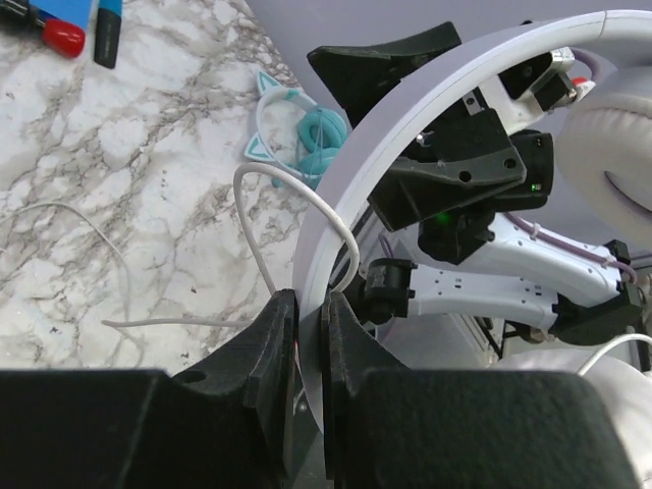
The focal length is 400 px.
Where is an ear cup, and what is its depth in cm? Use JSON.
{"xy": [327, 119], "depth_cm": 68.0}
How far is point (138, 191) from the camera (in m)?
0.478
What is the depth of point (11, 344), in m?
0.354
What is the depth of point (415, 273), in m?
0.577
